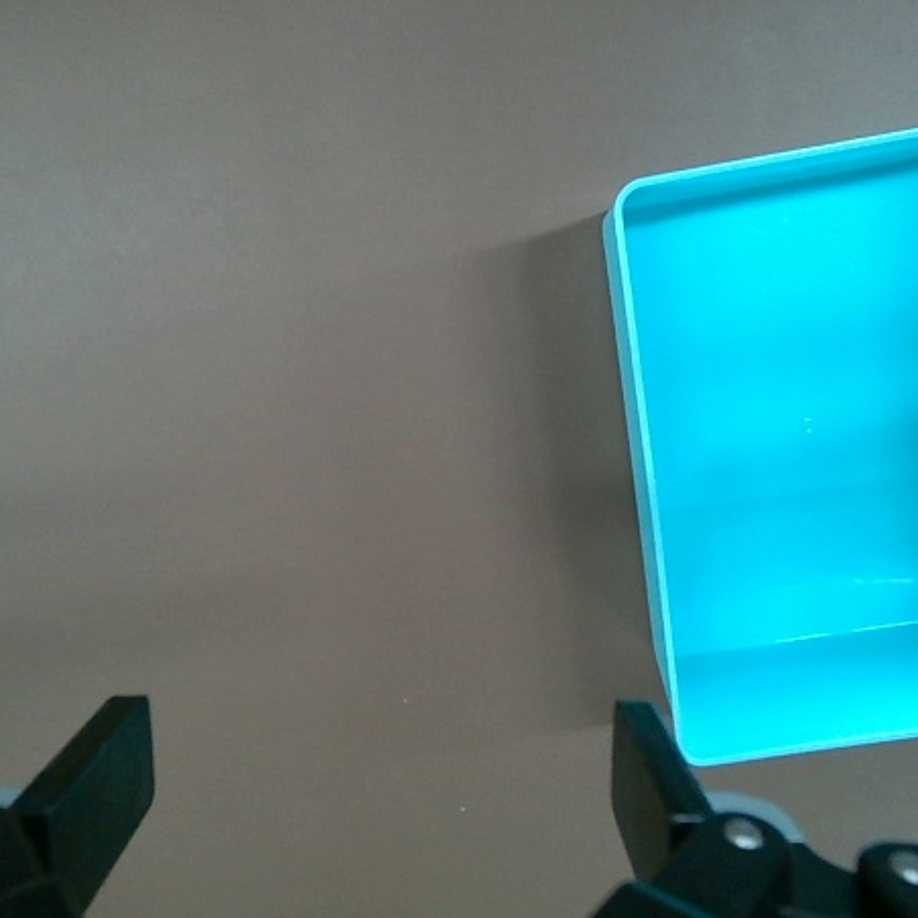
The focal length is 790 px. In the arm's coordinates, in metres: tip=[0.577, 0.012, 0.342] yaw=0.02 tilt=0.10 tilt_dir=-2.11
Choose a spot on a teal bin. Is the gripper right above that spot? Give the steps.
Teal bin: pixel (854, 317)
Where the gripper would land: (449, 417)
Error right in the picture ≈ 0.248 m
Error up in the picture ≈ 0.061 m
Picture right, in the arm's axes = (cos(yaw), sin(yaw)) = (cos(0.02), sin(0.02)) = (1.000, 0.020)
Picture up, in the arm's axes = (-sin(yaw), cos(yaw)) = (-0.020, 1.000)
Move = error right × picture right + error up × picture up = 0.248 × (1.000, 0.020) + 0.061 × (-0.020, 1.000) = (0.247, 0.066) m
Target = tip + move = (0.577, 0.012) + (0.247, 0.066) = (0.824, 0.078) m
Length of the move = √(0.247² + 0.066²) = 0.256 m
Lined up (within 0.02 m)? 0.256 ≥ 0.02, so no
